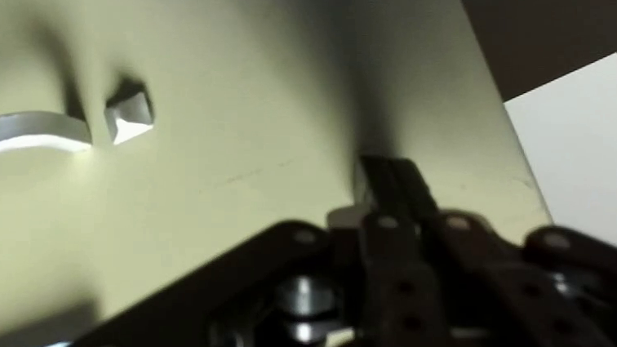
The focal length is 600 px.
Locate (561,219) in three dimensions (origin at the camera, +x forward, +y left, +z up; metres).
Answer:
(0.857, -0.348, -0.062)

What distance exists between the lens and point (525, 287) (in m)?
0.101

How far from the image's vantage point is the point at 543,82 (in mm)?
926

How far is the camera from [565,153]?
845 mm

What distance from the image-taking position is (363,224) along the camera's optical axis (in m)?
0.129

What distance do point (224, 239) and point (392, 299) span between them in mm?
127

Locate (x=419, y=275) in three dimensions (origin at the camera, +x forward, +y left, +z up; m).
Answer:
(0.103, -0.018, -0.017)

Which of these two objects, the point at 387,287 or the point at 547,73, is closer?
the point at 387,287

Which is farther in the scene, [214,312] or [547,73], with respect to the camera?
[547,73]

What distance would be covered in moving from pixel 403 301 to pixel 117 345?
4.4 centimetres

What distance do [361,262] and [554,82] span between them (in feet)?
2.685

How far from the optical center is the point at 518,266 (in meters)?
0.108

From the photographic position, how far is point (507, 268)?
10.8 cm

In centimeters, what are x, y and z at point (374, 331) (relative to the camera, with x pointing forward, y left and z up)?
(8.9, -0.9, -2.3)

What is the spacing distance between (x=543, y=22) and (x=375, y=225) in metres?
1.001

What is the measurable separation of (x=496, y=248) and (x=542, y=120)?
79.4 cm

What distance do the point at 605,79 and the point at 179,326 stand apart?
2.739ft

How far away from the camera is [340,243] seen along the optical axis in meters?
0.129

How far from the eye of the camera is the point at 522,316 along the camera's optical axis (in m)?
0.094

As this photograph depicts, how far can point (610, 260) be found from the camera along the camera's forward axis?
4.64 inches
